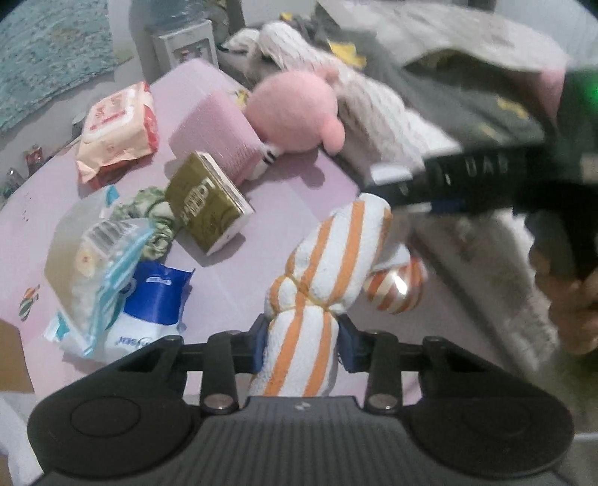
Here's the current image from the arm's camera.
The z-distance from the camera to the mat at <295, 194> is 263 mm.
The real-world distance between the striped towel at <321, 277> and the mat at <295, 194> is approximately 153 mm.
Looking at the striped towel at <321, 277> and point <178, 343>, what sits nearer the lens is point <178, 343>.
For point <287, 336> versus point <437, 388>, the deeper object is point <287, 336>.
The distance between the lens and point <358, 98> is 243 mm.
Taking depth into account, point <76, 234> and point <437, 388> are 212 mm apart.
